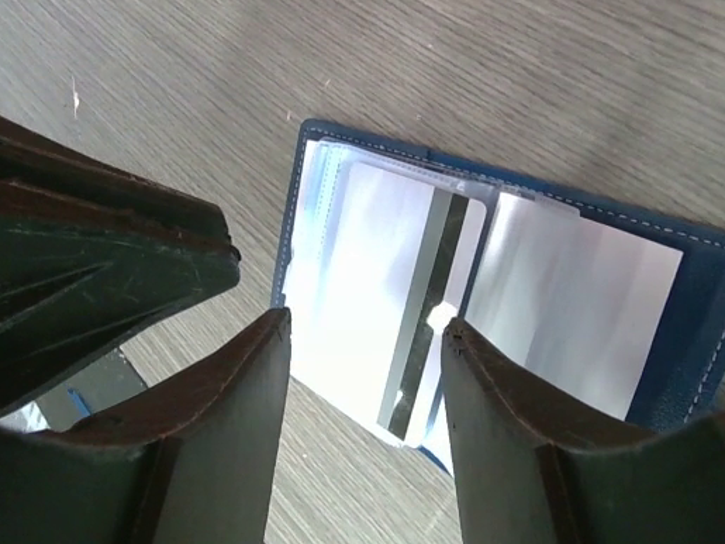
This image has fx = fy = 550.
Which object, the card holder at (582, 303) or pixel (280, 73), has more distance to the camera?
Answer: pixel (280, 73)
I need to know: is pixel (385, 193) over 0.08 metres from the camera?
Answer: yes
